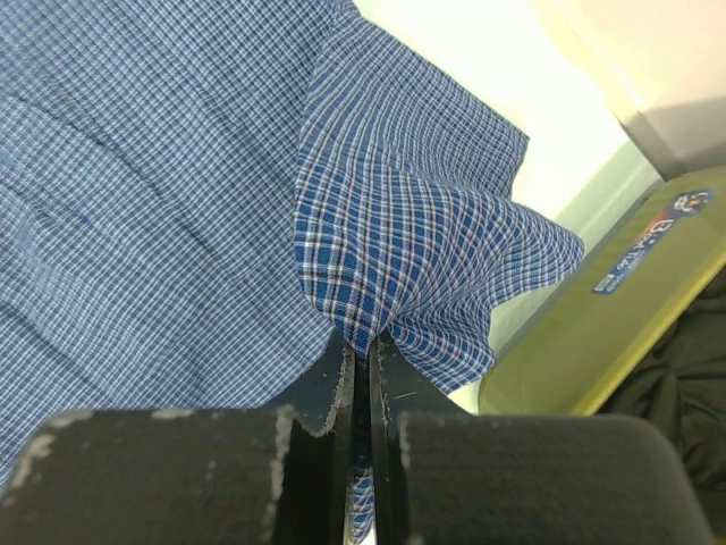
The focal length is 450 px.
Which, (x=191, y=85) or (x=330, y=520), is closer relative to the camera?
(x=330, y=520)

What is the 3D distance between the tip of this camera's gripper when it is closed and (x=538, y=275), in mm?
126

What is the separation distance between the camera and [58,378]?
1.244ft

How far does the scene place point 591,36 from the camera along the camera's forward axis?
420 millimetres

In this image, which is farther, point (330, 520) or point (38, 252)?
point (38, 252)

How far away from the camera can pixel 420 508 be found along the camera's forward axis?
1.31 inches

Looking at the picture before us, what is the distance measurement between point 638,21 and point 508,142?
0.148m

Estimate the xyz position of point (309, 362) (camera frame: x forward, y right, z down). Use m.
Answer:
(0.404, -0.054, 0.080)

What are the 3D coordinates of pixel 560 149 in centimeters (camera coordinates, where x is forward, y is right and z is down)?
(44.0, 19.3, -12.6)

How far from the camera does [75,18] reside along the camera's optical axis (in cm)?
35.9

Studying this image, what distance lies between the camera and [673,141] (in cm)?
44.7

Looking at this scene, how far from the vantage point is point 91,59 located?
0.360 m

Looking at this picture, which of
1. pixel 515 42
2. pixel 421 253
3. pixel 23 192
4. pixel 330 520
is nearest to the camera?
pixel 330 520

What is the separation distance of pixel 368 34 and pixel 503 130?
0.137 meters

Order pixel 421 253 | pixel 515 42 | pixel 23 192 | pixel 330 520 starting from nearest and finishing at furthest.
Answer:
pixel 330 520, pixel 421 253, pixel 23 192, pixel 515 42

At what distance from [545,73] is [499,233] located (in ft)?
1.029

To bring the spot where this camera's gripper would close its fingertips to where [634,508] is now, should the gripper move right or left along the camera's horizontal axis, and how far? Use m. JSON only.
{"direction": "right", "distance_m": 0.019}

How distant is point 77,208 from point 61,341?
0.114 m

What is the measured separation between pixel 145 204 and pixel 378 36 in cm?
23.7

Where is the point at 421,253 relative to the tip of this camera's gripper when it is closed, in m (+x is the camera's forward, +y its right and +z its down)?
(0.003, 0.020, -0.024)

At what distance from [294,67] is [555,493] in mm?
410

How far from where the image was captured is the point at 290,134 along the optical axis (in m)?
0.387

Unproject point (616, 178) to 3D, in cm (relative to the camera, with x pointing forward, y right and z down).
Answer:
(45.0, 25.5, -9.9)

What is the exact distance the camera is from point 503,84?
0.427 m

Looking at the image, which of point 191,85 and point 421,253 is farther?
point 191,85

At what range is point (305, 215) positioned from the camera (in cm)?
13.4

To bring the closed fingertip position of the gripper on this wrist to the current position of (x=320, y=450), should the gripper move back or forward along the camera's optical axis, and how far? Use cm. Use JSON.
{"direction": "back", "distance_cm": 10.4}
